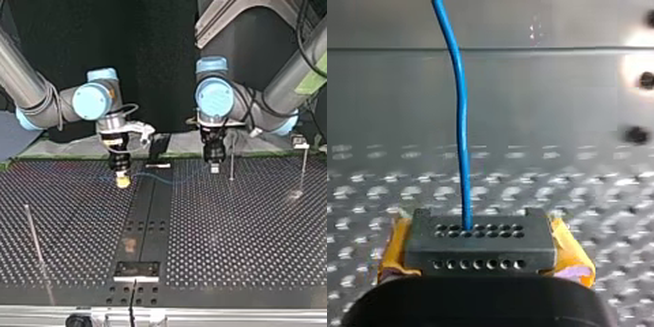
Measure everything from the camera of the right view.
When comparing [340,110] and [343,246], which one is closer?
[340,110]

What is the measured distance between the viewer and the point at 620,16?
21.5 cm

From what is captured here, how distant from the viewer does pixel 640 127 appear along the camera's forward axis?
0.23 m

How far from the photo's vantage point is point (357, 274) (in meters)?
0.26

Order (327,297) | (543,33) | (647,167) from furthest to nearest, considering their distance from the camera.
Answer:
(327,297), (647,167), (543,33)

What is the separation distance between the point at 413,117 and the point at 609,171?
116mm

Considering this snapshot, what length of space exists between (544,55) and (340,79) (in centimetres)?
11.1

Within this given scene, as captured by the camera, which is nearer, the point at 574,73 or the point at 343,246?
the point at 574,73

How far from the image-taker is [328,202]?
0.794 ft

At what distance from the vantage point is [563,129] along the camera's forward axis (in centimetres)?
23.2

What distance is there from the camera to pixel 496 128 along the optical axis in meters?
0.23

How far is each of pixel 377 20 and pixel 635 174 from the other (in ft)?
0.54

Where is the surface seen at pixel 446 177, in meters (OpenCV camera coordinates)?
(-0.026, 0.008, 0.239)

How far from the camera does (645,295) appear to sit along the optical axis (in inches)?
10.35

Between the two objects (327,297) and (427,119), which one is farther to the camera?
(327,297)

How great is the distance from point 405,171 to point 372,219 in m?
0.04

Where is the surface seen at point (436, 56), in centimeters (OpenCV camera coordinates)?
(-2.9, -5.7, 21.9)

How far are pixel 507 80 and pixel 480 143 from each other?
38 millimetres

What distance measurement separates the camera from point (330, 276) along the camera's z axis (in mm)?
256

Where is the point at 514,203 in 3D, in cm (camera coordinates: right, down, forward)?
(1.4, 2.4, 24.4)

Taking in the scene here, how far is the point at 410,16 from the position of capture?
8.40 inches

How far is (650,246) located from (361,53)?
0.20 meters

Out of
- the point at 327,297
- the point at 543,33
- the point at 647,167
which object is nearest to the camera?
the point at 543,33
